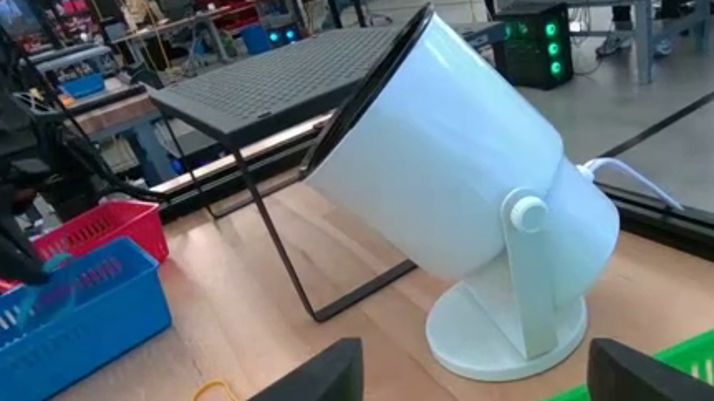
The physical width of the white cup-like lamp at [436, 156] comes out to 10 cm.
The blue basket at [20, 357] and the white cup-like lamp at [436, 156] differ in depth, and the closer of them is the white cup-like lamp.
